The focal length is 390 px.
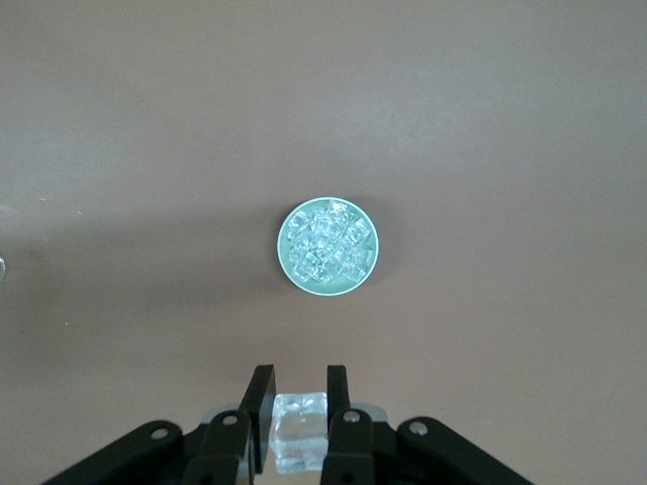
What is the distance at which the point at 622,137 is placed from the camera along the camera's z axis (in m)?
0.53

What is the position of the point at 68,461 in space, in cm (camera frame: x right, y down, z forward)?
(-44.1, 37.3, 66.5)

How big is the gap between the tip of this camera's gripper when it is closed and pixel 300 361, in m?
0.47

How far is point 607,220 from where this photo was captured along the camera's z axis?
0.56 meters

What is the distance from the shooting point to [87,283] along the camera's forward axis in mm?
594

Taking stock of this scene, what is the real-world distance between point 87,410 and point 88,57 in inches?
21.58

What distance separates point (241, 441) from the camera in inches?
4.21

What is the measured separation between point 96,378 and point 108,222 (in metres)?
0.26

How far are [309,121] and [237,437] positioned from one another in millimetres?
484

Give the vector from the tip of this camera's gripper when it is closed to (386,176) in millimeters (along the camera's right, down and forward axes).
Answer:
(97, -155, 387)

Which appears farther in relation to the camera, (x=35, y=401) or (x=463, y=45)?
(x=35, y=401)

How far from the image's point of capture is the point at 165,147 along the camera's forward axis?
549 millimetres

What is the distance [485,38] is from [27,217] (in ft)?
2.28

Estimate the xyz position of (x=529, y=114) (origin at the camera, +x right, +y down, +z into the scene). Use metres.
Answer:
(0.277, -0.177, 0.529)

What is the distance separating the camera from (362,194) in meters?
0.56

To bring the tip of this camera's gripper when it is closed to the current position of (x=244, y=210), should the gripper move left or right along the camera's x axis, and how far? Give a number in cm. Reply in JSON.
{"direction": "left", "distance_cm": 10.7}

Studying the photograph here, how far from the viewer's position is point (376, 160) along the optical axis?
0.55 m

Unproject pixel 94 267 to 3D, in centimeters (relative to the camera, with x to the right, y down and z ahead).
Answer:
(-35.0, 3.5, 58.9)

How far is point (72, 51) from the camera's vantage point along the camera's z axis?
1.722 feet

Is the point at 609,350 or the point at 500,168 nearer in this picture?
the point at 500,168

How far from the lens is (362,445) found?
102mm

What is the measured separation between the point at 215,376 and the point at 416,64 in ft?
1.80

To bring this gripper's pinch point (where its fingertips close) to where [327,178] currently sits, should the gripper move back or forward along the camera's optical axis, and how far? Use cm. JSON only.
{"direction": "forward", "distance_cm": 39.0}

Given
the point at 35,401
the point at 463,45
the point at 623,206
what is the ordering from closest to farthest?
the point at 463,45, the point at 623,206, the point at 35,401

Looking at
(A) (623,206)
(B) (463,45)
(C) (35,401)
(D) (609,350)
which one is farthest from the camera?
(C) (35,401)

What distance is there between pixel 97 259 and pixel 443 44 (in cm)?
58.0
